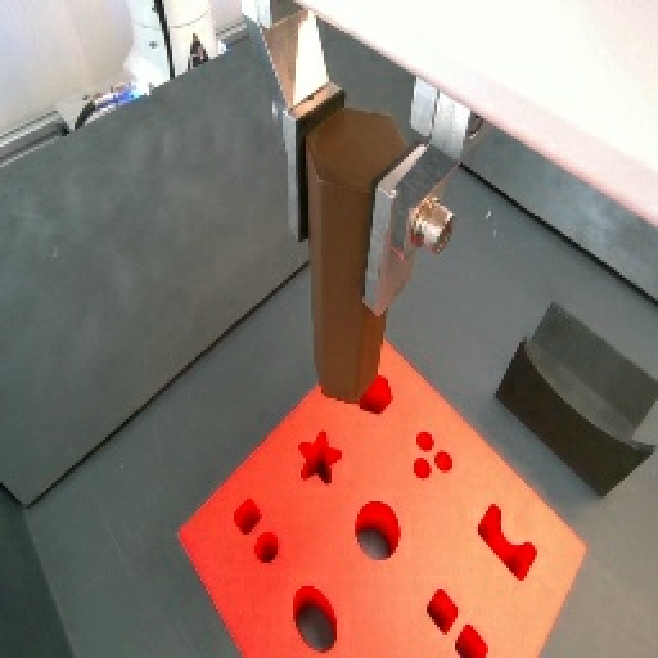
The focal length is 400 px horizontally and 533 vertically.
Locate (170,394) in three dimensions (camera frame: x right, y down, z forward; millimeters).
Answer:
(-162, 51, 432)

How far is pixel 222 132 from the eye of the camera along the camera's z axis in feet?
1.485

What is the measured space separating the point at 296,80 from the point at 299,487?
0.846ft

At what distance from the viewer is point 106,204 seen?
394 mm

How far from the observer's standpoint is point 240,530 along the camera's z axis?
317mm

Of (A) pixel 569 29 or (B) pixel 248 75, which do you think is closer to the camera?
(A) pixel 569 29

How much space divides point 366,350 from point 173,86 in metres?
0.367

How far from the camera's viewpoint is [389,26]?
0.261ft

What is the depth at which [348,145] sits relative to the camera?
0.434ft

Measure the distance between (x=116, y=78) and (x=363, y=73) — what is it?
1.809 ft

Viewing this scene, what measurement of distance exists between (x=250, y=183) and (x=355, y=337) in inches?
13.78

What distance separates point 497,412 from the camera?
0.421 meters

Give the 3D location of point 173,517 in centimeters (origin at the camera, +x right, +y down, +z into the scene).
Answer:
(-13.6, 12.9, 36.9)

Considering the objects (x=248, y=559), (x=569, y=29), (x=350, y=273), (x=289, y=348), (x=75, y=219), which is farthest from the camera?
(x=289, y=348)

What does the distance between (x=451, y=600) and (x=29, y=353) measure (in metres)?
0.390

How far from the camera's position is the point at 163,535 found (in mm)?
361

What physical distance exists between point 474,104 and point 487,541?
32.9 cm

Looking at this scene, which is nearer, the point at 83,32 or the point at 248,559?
the point at 248,559

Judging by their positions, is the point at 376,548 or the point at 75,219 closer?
the point at 376,548

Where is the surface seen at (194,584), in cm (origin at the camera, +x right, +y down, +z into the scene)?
(-10.9, 16.3, 34.3)

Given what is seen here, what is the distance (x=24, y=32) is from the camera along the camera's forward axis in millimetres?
689

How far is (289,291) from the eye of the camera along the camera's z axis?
500 mm

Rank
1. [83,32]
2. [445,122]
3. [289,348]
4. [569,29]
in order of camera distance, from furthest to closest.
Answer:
1. [83,32]
2. [289,348]
3. [445,122]
4. [569,29]
